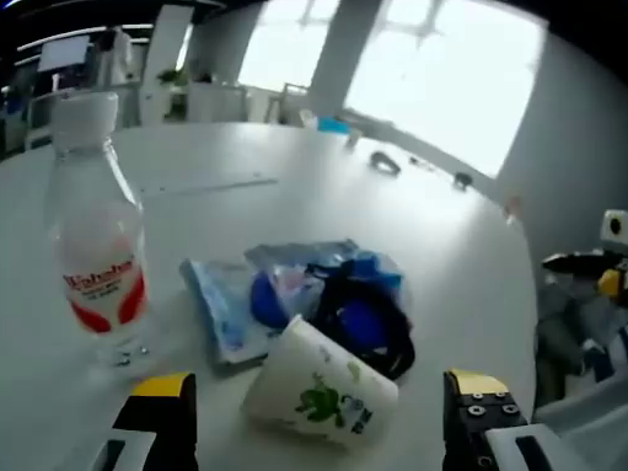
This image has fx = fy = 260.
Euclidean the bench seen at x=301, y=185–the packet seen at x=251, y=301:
349 mm
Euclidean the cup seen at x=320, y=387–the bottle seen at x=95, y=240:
133 mm
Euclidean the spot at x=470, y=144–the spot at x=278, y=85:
2628 mm
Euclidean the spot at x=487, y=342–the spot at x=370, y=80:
2768 mm
